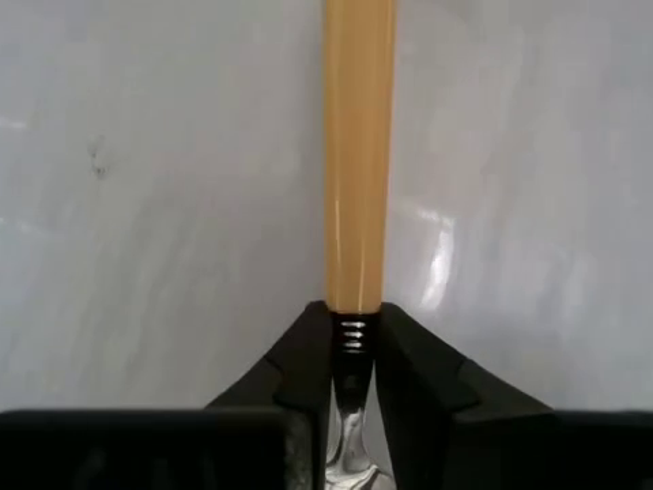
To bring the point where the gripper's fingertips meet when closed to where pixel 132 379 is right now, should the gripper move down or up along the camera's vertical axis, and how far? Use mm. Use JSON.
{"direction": "down", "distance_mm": 23}

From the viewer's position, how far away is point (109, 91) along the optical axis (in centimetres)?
14.3

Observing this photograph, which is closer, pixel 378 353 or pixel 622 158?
pixel 378 353

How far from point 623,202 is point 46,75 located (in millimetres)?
194

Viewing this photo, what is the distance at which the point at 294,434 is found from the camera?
0.139 feet

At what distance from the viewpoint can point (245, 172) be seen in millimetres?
141

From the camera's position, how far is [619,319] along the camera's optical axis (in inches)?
5.51

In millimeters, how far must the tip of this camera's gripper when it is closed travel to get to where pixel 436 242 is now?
46

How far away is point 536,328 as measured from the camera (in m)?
0.139

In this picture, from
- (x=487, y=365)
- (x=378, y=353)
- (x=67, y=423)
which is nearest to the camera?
(x=67, y=423)

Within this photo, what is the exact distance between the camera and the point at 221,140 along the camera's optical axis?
141mm

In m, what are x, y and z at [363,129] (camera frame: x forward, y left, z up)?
(0.088, -0.007, 0.023)

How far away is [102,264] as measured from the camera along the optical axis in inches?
5.42

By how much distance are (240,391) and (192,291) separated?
80 millimetres

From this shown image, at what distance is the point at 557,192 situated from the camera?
0.143m

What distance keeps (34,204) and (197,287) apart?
61 millimetres

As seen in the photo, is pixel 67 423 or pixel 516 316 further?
pixel 516 316

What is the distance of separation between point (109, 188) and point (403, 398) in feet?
0.374

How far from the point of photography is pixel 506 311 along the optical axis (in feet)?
0.457

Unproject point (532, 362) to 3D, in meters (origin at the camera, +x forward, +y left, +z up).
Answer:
(0.138, -0.064, -0.036)

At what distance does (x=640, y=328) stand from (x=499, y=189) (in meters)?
0.061

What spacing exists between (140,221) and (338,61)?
86 millimetres

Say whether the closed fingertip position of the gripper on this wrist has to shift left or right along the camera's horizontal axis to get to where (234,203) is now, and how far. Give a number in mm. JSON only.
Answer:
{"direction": "left", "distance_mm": 36}

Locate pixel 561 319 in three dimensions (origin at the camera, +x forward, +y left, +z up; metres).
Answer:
(0.139, -0.073, -0.023)

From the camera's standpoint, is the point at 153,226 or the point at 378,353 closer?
the point at 378,353

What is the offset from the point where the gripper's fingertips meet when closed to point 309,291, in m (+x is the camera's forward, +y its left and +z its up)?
(0.028, 0.012, 0.004)

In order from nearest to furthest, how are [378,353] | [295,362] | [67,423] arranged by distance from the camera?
[67,423] < [295,362] < [378,353]
